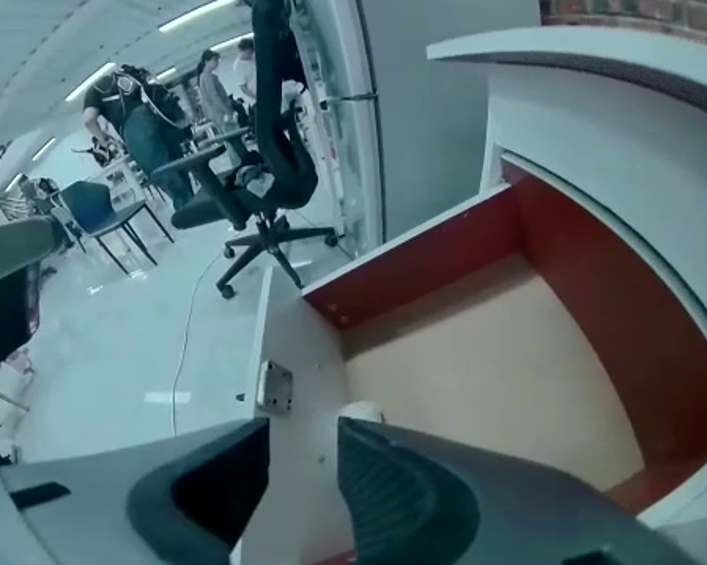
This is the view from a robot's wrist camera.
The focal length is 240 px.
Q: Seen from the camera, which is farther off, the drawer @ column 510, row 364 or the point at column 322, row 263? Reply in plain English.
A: The point at column 322, row 263 is the more distant one.
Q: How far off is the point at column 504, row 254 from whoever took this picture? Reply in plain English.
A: Its depth is about 29.3 cm.
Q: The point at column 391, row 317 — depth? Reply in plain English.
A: About 33.0 cm from the camera.
